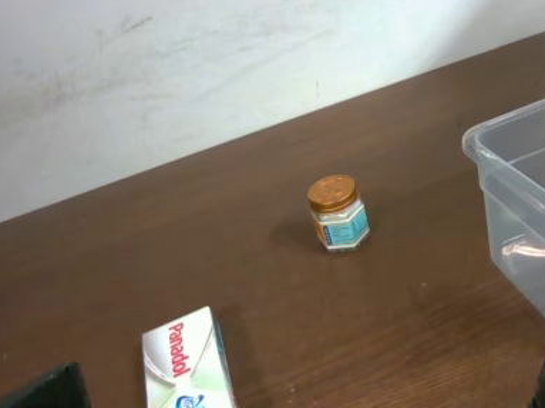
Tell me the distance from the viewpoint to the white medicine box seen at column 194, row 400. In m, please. Maybe 0.267 m.
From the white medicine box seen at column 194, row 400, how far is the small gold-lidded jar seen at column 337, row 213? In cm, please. Close to 16.9 cm.
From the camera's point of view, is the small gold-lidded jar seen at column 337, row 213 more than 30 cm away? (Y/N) Y
